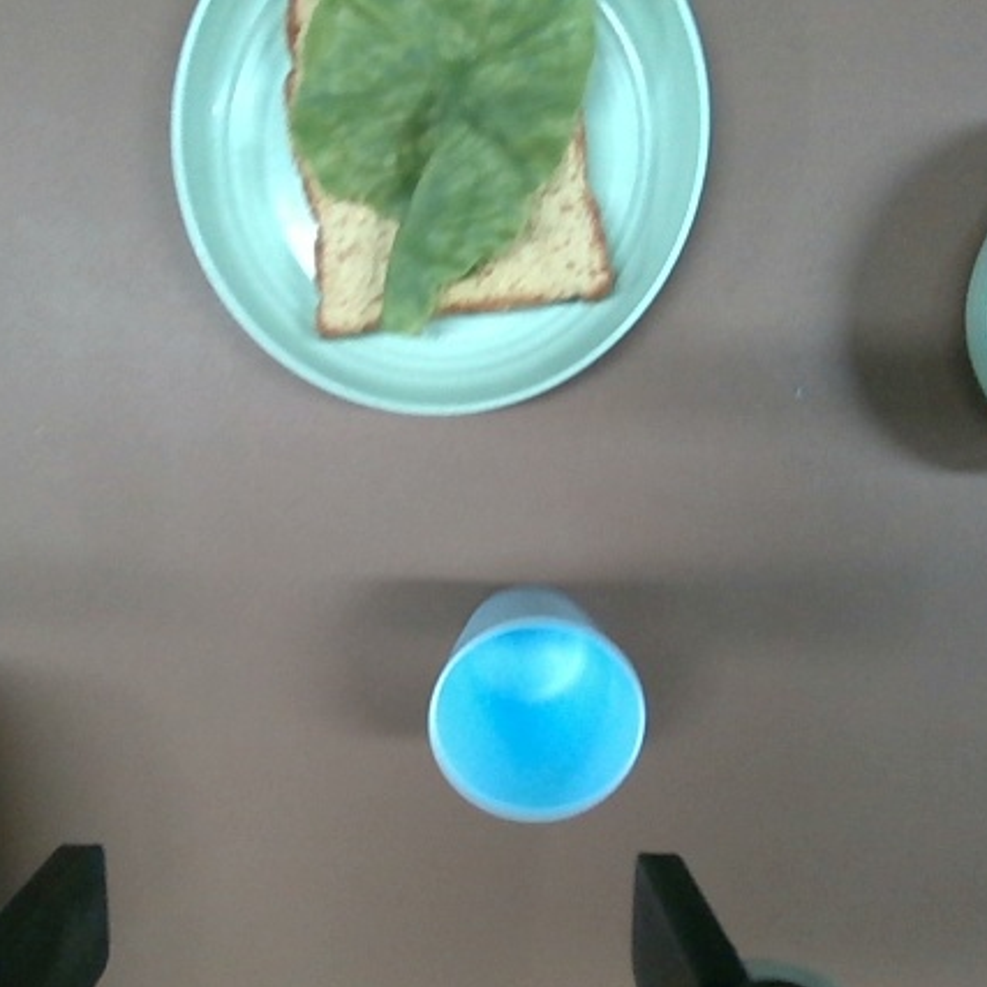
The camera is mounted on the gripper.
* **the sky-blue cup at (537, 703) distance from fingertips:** 249 mm.
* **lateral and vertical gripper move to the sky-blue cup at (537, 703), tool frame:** Right 59 mm / down 23 mm.
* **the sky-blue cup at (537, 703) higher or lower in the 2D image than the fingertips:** Higher.
